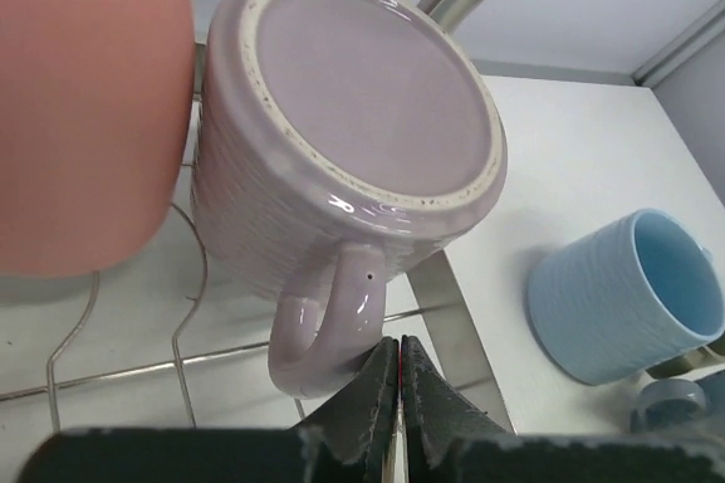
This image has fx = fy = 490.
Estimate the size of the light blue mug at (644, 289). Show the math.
True span ~ 12.6 cm
Edge pixels: (539, 340), (709, 259)
Apparent span = sqrt((709 - 539)**2 + (340 - 259)**2) = 188 px
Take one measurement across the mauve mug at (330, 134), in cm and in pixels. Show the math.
True span ~ 11.6 cm
Edge pixels: (223, 264), (428, 18)
Apparent span = sqrt((428 - 223)**2 + (264 - 18)**2) = 320 px
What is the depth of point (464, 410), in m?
0.09
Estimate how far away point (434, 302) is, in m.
0.23
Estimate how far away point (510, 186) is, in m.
0.39
